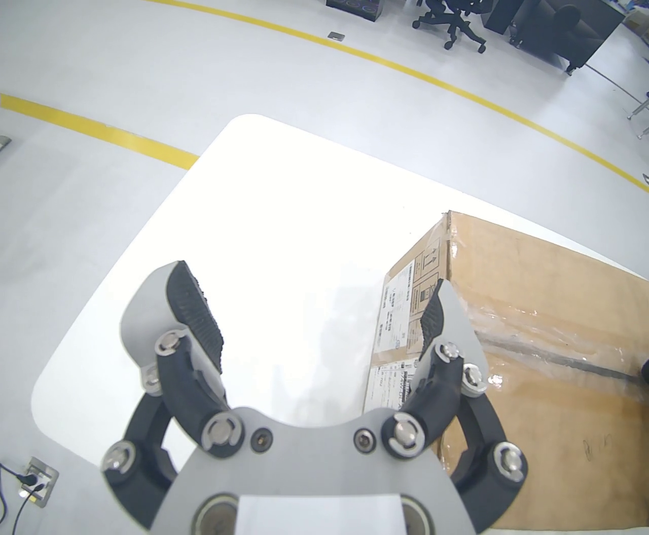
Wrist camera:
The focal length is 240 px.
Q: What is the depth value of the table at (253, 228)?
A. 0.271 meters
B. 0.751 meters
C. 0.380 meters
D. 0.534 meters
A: C.
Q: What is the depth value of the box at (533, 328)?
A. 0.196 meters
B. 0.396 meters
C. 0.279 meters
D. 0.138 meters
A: A.
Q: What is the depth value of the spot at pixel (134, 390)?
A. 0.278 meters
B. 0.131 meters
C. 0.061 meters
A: A.
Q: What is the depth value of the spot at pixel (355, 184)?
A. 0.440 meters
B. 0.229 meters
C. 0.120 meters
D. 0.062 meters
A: A.
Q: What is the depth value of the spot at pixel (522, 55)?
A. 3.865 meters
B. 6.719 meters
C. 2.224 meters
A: C.
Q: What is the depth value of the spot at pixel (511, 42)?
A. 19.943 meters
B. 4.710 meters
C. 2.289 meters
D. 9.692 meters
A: C.
